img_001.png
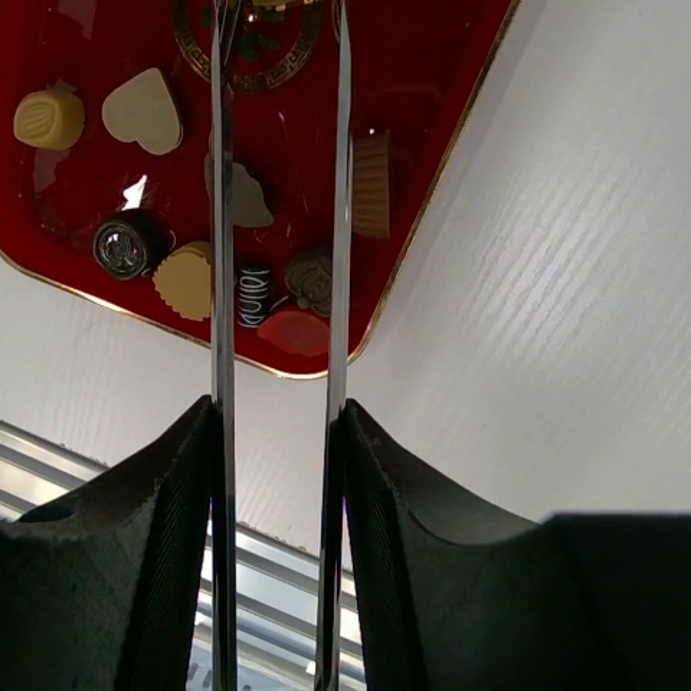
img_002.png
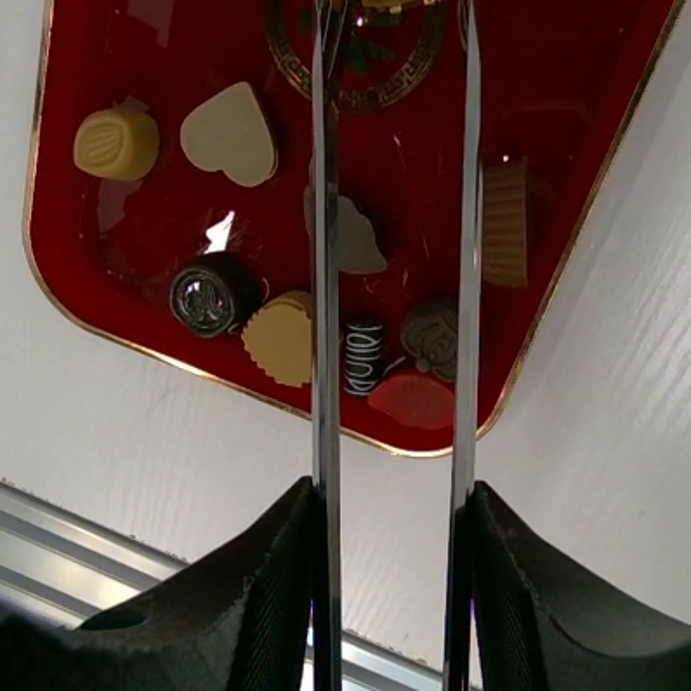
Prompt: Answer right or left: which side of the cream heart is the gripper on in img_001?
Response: Right.

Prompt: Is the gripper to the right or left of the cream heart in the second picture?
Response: Right.

